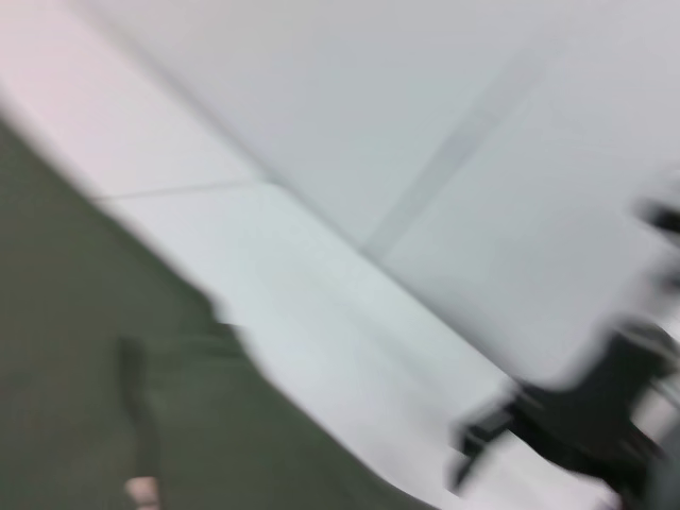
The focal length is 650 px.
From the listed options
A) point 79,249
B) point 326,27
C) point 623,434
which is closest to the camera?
point 623,434

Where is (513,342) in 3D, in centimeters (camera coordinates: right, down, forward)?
(22.3, 10.3, 80.3)

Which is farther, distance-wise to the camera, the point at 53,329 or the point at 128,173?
the point at 128,173

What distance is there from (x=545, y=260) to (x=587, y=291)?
5.8cm

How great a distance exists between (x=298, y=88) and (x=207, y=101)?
13.6cm

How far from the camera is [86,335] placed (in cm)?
42.4

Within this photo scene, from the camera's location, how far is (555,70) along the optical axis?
72.3 centimetres

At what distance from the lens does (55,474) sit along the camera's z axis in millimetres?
330

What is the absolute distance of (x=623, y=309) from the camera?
0.750 metres

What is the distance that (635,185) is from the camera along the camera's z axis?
0.721 meters

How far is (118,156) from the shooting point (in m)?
0.657

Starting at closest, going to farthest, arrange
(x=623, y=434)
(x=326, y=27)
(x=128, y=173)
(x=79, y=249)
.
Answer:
(x=623, y=434) < (x=79, y=249) < (x=128, y=173) < (x=326, y=27)

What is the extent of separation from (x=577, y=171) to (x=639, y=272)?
0.440 feet

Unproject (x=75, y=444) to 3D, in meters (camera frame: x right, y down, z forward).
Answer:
(-0.138, 0.100, 0.351)

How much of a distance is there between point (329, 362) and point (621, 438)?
0.852 feet

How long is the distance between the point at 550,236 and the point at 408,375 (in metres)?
0.257

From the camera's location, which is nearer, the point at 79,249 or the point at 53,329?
the point at 53,329

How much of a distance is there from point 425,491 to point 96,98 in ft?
1.791

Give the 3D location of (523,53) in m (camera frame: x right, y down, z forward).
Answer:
(0.213, -0.230, 0.731)

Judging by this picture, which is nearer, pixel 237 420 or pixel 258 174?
pixel 237 420

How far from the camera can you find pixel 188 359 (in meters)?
0.459

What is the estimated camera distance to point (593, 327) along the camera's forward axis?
0.768 metres

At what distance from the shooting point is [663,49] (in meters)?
0.684
